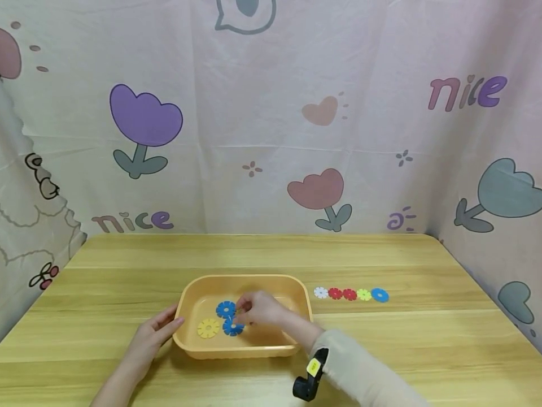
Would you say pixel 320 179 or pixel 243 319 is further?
pixel 320 179

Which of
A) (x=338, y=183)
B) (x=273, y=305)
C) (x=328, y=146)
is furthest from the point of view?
(x=338, y=183)

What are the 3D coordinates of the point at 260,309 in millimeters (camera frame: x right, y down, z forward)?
(-18, 205, 457)

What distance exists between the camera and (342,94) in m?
0.557

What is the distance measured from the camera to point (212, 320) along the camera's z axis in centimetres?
52.3

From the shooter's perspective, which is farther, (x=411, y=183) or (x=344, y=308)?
(x=411, y=183)

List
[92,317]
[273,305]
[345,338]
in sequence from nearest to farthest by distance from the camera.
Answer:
[345,338] → [273,305] → [92,317]

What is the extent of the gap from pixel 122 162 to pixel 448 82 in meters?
0.746

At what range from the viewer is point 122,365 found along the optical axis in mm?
386

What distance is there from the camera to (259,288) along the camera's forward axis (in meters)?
0.561

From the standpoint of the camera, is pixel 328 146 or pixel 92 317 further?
pixel 328 146

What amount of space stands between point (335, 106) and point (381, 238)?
452mm

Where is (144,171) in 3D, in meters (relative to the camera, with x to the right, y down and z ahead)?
(-0.298, -0.085, 0.624)

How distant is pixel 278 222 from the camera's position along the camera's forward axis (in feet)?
2.451

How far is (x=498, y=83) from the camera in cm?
57.7

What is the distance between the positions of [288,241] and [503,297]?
522 mm

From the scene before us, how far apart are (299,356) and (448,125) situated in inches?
25.68

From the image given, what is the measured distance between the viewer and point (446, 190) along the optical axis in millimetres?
742

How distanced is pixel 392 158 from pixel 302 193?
25.0cm

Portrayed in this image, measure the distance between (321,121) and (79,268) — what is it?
2.218 feet

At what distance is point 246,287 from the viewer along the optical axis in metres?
0.560

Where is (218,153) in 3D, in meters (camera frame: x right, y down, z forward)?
(-0.122, -0.130, 0.614)

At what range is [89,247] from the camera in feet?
2.234
